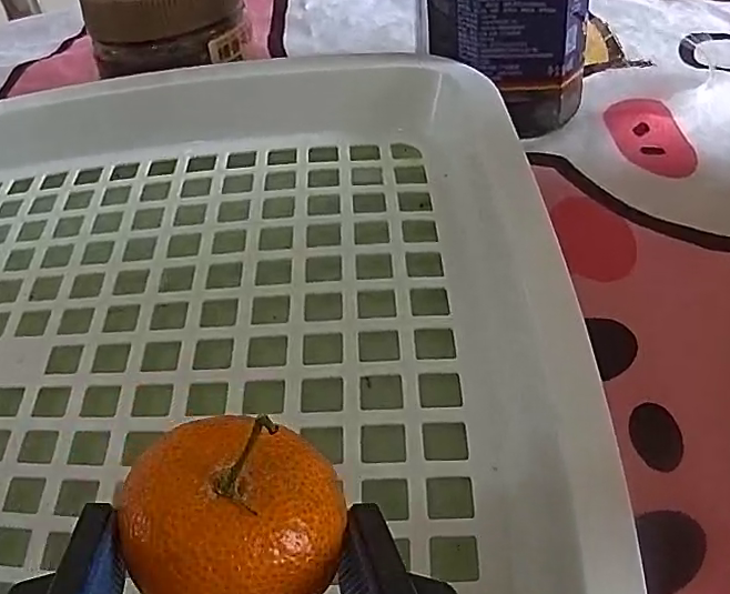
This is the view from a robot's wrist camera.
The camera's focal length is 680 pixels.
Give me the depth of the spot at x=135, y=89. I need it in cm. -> 25.0cm
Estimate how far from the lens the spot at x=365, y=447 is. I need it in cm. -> 16.6cm
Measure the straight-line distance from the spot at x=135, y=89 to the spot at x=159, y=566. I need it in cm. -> 20.6cm
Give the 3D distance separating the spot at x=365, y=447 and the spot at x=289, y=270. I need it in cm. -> 6.8cm
